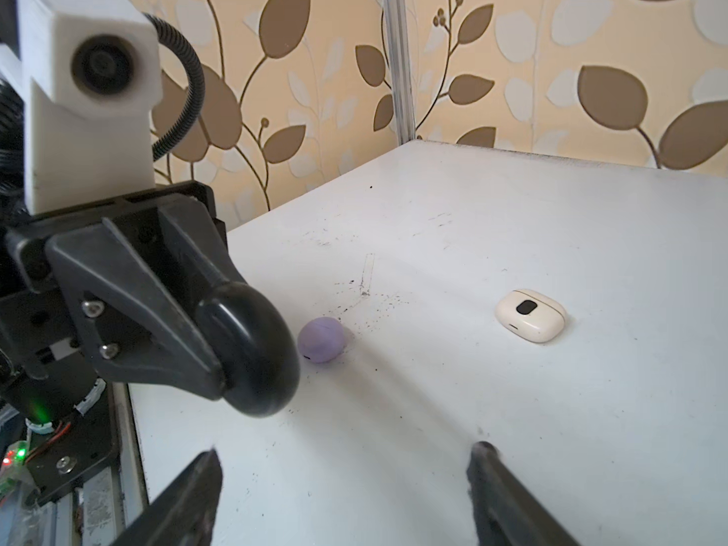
Which way is the round lavender case at (323, 334) from the gripper, left or right?
left
From this vantage point, how far off is the round lavender case at (323, 334)? In m, please.
0.332
